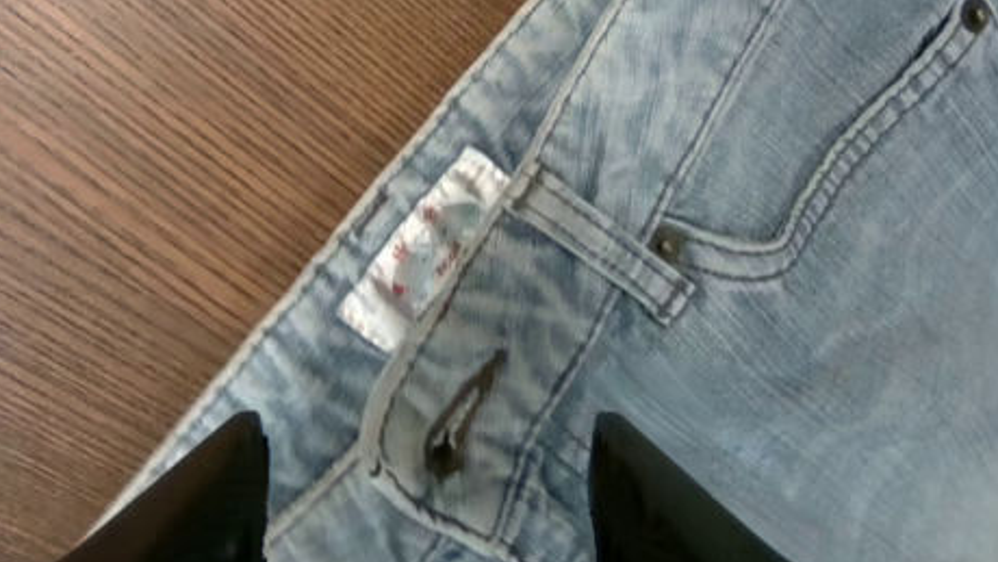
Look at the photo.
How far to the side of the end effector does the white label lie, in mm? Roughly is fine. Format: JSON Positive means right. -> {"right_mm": -9}
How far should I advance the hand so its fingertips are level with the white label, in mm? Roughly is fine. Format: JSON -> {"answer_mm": 76}
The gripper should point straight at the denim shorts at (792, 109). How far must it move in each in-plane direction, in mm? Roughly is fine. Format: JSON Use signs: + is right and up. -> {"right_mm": 102, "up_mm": 8}
